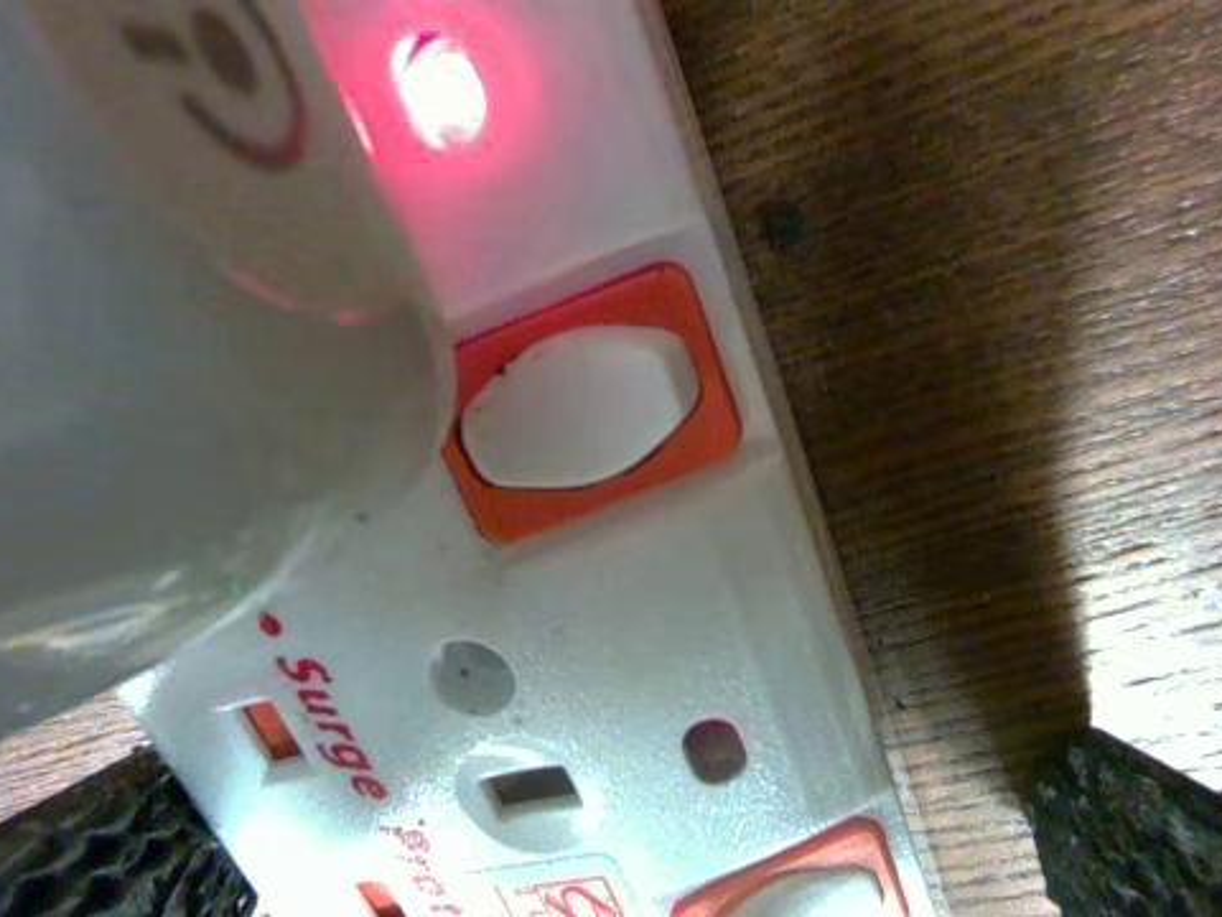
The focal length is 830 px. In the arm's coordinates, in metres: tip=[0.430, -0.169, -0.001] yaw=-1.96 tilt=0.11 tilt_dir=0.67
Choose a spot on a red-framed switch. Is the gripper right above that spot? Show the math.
Red-framed switch: at (589, 406)
Spot straight below the gripper: (655, 759)
Error right in the image: about -0.003 m
Error up in the image: about 0.049 m
Image right, in the arm's axes = (cos(yaw), sin(yaw)) = (cos(-1.96), sin(-1.96)) = (-0.379, -0.925)
Image up, in the arm's axes = (-sin(yaw), cos(yaw)) = (0.925, -0.379)
Move = error right * image right + error up * image up = -0.003 * (-0.379, -0.925) + 0.049 * (0.925, -0.379) = (0.046, -0.016) m
New position = tip + move = (0.430, -0.169) + (0.046, -0.016) = (0.476, -0.185) m
Distance to move = sqrt(0.046^2 + (-0.016)^2) = 0.049 m
Lined up (within 0.02 m)? 0.049 >= 0.02, so no
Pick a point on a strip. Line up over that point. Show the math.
Strip: at (612, 854)
Spot straight below the gripper: (655, 759)
Error right in the image: about -0.001 m
Error up in the image: about 0.006 m (as if seen from straight overhead; perspective puts the point's pixel below the landing spot)
Image right, in the arm's axes = (cos(yaw), sin(yaw)) = (cos(-1.96), sin(-1.96)) = (-0.379, -0.925)
Image up, in the arm's axes = (-sin(yaw), cos(yaw)) = (0.925, -0.379)
Move = error right * image right + error up * image up = -0.001 * (-0.379, -0.925) + 0.006 * (0.925, -0.379) = (0.006, -0.001) m
New position = tip + move = (0.430, -0.169) + (0.006, -0.001) = (0.436, -0.170) m
Distance to move = sqrt(0.006^2 + (-0.001)^2) = 0.006 m
Already lined up (within 0.02 m)? 0.006 < 0.02, so yes
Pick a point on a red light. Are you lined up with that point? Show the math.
Red light: at (436, 75)
Spot straight below the gripper: (655, 759)
Error right in the image: about -0.013 m
Error up in the image: about 0.070 m
Image right, in the arm's axes = (cos(yaw), sin(yaw)) = (cos(-1.96), sin(-1.96)) = (-0.379, -0.925)
Image up, in the arm's axes = (-sin(yaw), cos(yaw)) = (0.925, -0.379)
Move = error right * image right + error up * image up = -0.013 * (-0.379, -0.925) + 0.070 * (0.925, -0.379) = (0.070, -0.015) m
New position = tip + move = (0.430, -0.169) + (0.070, -0.015) = (0.500, -0.184) m
Distance to move = sqrt(0.070^2 + (-0.015)^2) = 0.072 m
Lined up (within 0.02 m)? 0.072 >= 0.02, so no
